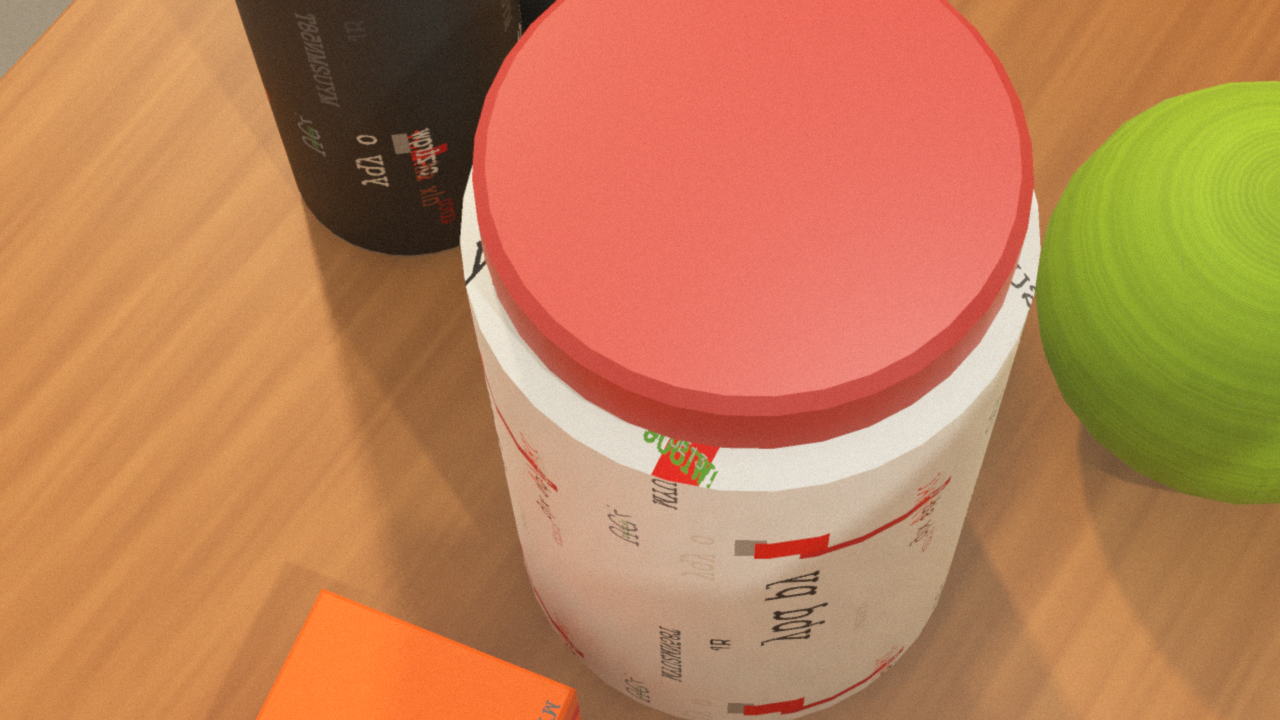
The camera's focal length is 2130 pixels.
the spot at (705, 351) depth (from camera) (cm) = 28.5
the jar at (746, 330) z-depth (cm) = 28.6
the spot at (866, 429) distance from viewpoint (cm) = 29.7
